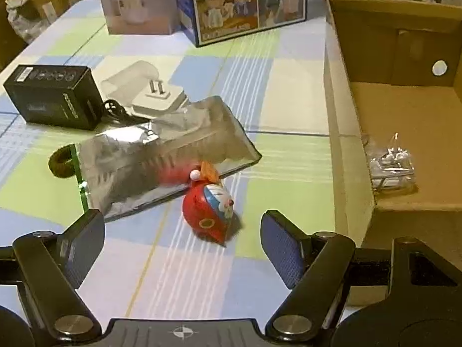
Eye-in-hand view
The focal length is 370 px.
Looking at the red toy, how wide is it in cm?
Answer: I'd put it at 4.3 cm.
